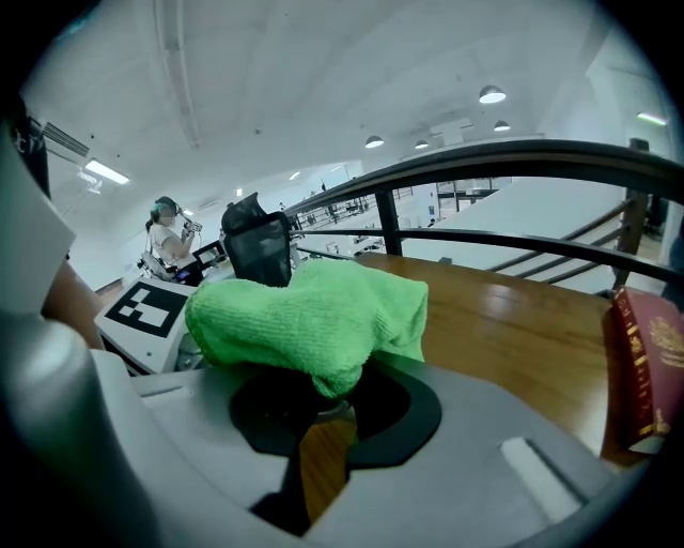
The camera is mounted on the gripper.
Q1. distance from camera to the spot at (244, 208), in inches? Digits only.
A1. 32.2

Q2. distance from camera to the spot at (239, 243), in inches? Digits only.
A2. 35.5

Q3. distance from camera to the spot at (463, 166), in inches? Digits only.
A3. 11.9

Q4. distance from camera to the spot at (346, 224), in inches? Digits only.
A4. 181.4

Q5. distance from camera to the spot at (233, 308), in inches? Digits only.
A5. 2.6

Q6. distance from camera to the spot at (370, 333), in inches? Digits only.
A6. 3.0

